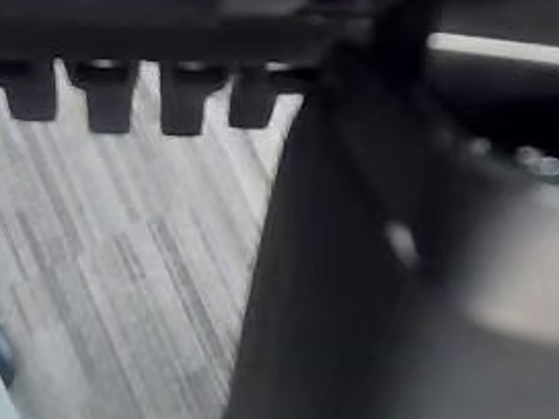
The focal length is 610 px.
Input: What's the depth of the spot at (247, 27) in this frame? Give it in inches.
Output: The camera is 2.5 inches from the spot at (247, 27).
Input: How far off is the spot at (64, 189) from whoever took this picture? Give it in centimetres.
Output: Depth: 58.4 centimetres.
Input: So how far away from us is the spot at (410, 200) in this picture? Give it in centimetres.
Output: It's roughly 5.4 centimetres from the lens.
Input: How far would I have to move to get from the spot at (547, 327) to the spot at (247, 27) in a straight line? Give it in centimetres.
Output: 3.9 centimetres
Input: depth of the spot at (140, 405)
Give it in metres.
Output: The spot at (140, 405) sits about 0.599 metres away.
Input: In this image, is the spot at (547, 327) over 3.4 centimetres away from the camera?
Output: Yes
